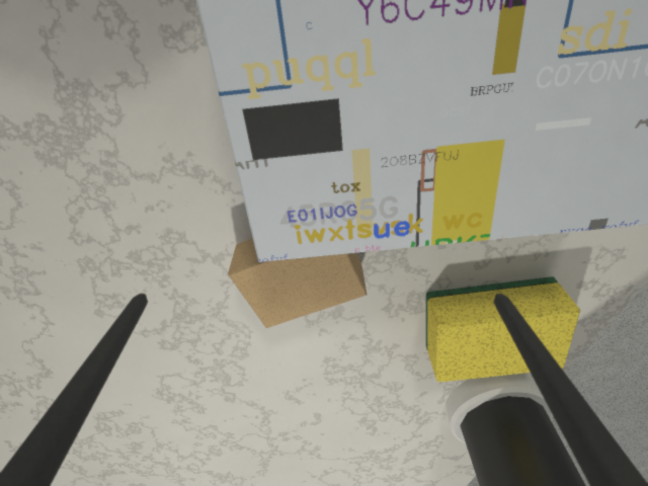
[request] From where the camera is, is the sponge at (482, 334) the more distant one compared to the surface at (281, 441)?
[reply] no
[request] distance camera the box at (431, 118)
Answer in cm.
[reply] 14.8 cm
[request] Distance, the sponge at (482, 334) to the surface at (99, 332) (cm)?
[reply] 28.2 cm
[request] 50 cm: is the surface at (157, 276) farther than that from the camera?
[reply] no
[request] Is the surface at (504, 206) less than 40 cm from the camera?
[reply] yes
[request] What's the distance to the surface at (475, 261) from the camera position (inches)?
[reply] 11.0 in
